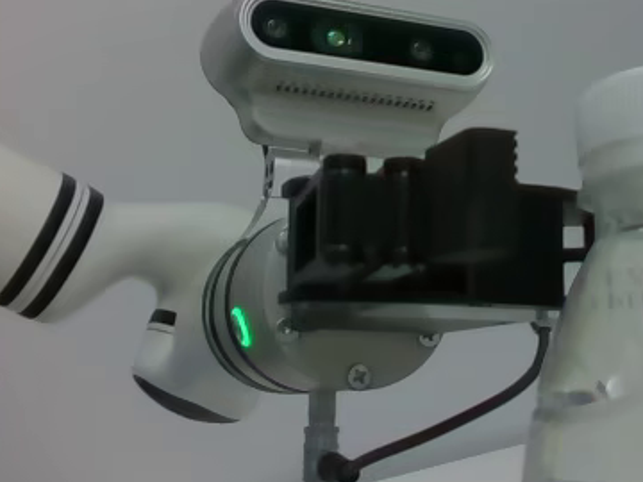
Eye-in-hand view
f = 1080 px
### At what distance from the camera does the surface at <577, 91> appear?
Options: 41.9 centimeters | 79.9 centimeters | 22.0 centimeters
79.9 centimeters

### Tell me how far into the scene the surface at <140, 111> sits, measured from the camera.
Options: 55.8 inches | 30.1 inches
30.1 inches

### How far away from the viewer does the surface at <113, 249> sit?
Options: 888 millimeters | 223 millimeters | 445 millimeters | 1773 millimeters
445 millimeters

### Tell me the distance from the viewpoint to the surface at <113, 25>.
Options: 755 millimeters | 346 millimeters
755 millimeters

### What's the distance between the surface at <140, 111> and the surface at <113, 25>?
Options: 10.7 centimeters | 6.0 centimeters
6.0 centimeters

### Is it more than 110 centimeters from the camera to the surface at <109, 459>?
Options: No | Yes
No

